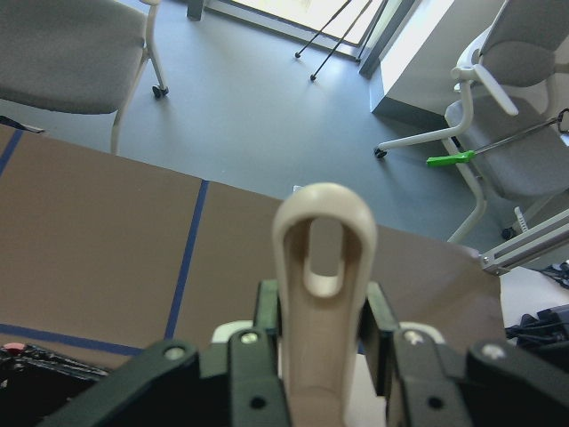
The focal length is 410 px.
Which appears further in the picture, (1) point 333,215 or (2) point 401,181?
(2) point 401,181

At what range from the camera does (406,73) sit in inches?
66.23

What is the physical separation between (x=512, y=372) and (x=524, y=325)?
620 millimetres

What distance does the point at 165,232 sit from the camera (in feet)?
1.735

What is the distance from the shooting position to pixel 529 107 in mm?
1392

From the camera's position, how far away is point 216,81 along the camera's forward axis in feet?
5.411

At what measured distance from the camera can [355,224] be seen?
4.62 inches

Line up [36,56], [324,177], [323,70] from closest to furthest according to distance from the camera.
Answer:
1. [36,56]
2. [324,177]
3. [323,70]

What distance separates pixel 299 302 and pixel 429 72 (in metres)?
1.726

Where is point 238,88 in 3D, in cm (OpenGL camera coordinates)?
(-20.2, 50.2, -166.7)

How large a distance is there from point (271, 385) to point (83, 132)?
143.0 centimetres

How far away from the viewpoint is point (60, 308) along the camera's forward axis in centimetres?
44.9

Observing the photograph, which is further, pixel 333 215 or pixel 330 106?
pixel 330 106

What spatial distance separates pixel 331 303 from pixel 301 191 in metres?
0.047

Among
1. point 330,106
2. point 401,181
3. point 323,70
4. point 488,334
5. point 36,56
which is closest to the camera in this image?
point 488,334

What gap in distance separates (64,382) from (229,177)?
111.4 centimetres

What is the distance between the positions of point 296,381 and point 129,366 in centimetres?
8.6

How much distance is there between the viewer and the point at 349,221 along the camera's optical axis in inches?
4.60

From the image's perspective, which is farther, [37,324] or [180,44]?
[180,44]

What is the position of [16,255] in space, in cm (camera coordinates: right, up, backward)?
(-30.7, -4.9, -46.2)

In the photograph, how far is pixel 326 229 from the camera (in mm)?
597

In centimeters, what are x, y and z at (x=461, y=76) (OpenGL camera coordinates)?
(47.5, 37.3, -112.4)

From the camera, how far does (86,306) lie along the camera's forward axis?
18.04 inches
